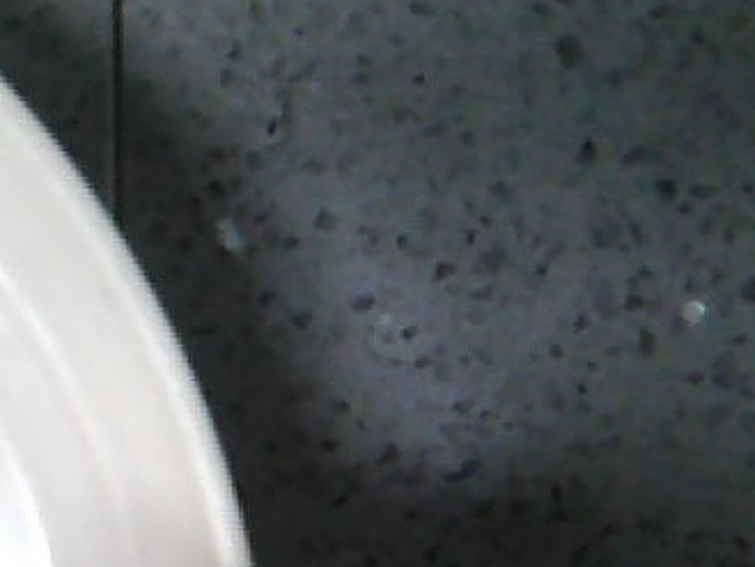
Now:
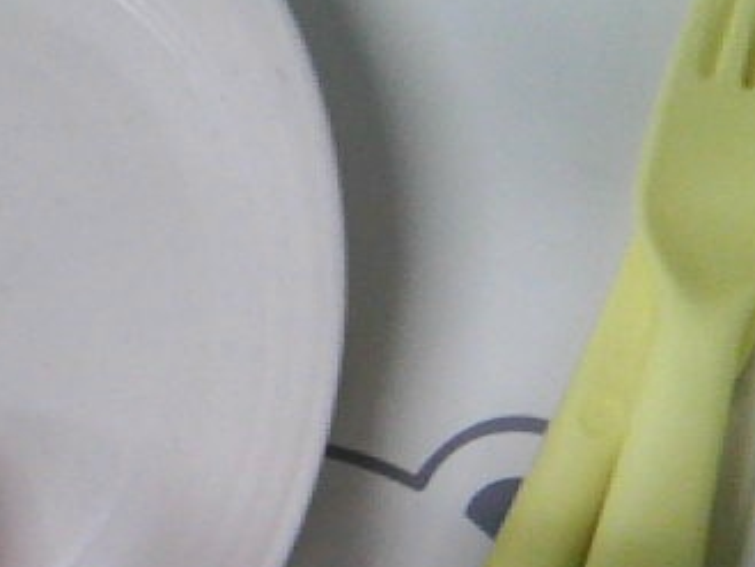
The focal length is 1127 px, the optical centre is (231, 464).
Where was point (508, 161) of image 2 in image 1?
out of view
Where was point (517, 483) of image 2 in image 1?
out of view
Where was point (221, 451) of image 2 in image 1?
out of view
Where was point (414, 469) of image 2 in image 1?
out of view
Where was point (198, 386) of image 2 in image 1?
out of view
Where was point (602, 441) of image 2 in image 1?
out of view
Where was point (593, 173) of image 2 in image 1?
out of view
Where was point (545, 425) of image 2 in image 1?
out of view
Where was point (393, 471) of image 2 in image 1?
out of view
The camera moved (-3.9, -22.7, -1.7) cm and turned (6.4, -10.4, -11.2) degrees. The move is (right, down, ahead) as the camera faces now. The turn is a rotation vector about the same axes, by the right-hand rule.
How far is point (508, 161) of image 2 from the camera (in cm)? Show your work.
In image 1: out of view, so can't triangulate
Depth ≈ 18.3 cm
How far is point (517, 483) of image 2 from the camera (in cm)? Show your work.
In image 1: out of view, so can't triangulate
Depth ≈ 17.7 cm
